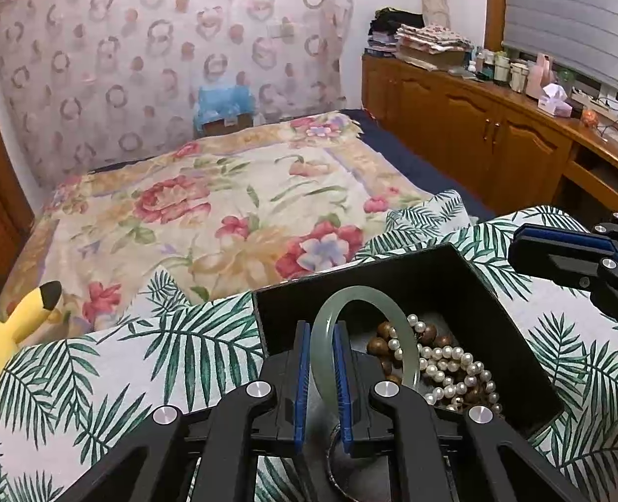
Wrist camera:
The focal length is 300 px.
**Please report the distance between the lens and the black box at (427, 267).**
Relative to the camera, the black box at (427, 267) sits at a depth of 0.181 m.

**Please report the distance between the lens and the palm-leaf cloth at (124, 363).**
Relative to the camera, the palm-leaf cloth at (124, 363) sits at a depth of 0.185 m.

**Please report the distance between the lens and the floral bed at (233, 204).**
Relative to the camera, the floral bed at (233, 204) sits at a depth of 0.833 m.

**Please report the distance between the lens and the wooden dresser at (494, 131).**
Relative to the camera, the wooden dresser at (494, 131) sits at a depth of 1.087 m.

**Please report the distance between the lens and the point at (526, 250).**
Relative to the camera, the point at (526, 250) sits at a depth of 0.109 m.

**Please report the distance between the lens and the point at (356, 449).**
Relative to the camera, the point at (356, 449) sits at a depth of 0.066 m.

